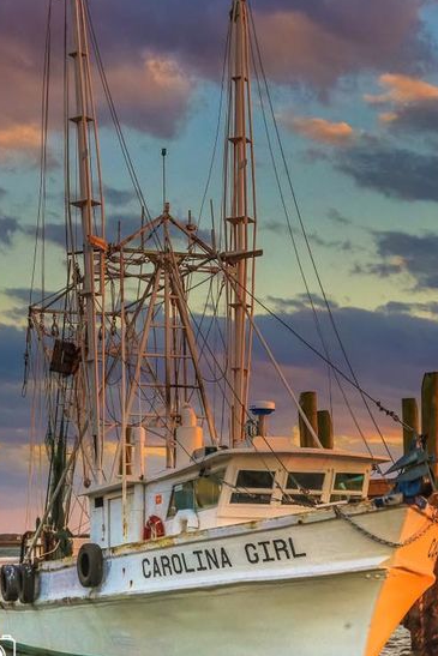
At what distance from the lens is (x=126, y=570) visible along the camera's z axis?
24.4 meters

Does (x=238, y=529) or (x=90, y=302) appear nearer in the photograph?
(x=238, y=529)

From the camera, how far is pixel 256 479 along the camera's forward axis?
2343cm

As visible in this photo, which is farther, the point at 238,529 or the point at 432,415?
the point at 432,415

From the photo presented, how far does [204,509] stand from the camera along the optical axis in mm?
23712

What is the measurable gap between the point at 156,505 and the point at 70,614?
3.82 metres

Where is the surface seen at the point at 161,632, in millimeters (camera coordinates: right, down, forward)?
(-1220, 6448, 23499)

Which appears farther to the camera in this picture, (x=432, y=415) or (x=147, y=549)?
(x=432, y=415)

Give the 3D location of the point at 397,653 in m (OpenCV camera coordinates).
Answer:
(5.18, 9.41, 32.21)

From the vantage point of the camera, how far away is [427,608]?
93.9 feet

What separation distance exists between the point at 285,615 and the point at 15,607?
11335mm

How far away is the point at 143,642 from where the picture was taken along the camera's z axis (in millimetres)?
24022

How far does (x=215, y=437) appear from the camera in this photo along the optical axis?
27776 mm

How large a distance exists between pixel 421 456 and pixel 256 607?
4.39 meters

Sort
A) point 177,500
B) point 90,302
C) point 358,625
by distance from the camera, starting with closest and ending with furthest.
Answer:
point 358,625 → point 177,500 → point 90,302

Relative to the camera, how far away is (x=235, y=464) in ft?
76.0

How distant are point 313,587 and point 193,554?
9.10 ft

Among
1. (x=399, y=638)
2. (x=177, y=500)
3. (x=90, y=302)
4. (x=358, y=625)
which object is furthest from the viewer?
(x=399, y=638)

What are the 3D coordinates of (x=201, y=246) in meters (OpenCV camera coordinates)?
(-0.49, -2.23, 30.09)

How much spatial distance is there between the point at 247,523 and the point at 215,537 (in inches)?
36.7

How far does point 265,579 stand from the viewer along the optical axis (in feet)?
69.5

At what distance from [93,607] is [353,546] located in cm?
764

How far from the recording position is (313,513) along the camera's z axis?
2076 cm
